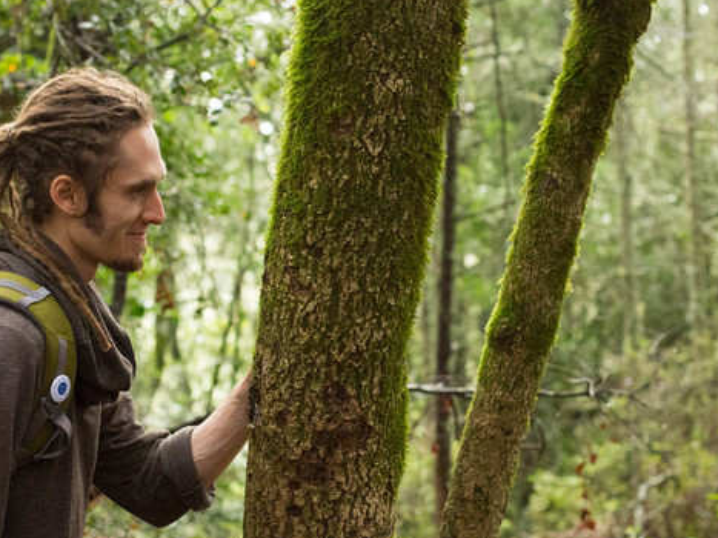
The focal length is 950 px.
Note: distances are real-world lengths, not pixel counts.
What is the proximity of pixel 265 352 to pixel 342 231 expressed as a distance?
0.29 metres

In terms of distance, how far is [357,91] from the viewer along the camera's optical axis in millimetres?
1726

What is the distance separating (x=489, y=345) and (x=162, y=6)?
10.5ft

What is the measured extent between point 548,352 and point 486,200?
35.9 feet

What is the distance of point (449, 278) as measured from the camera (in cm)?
802

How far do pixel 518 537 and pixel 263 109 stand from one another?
22.6 feet

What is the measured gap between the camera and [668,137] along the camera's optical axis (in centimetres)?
1411

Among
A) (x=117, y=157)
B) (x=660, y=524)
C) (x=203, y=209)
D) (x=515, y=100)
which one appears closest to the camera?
(x=117, y=157)

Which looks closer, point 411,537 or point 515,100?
point 411,537

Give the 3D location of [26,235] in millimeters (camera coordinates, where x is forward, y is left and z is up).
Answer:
(1987, 708, 71)

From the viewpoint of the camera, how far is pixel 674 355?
34.7ft

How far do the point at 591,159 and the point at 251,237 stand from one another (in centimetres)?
1051

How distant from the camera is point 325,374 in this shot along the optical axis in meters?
1.71

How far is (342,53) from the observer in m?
1.75

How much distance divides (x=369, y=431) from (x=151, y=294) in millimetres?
7174

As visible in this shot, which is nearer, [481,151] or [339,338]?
[339,338]

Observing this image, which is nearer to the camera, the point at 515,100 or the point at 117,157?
the point at 117,157

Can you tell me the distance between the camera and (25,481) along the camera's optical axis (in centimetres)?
183

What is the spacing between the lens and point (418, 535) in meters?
9.16

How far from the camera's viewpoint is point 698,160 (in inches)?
567

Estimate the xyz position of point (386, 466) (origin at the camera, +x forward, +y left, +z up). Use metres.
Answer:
(1.80, -0.05, -0.37)

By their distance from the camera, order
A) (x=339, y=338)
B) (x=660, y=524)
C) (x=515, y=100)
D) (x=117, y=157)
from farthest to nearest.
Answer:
(x=515, y=100) > (x=660, y=524) > (x=117, y=157) > (x=339, y=338)

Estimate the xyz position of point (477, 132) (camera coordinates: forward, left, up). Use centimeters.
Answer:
(1335, -166, 191)
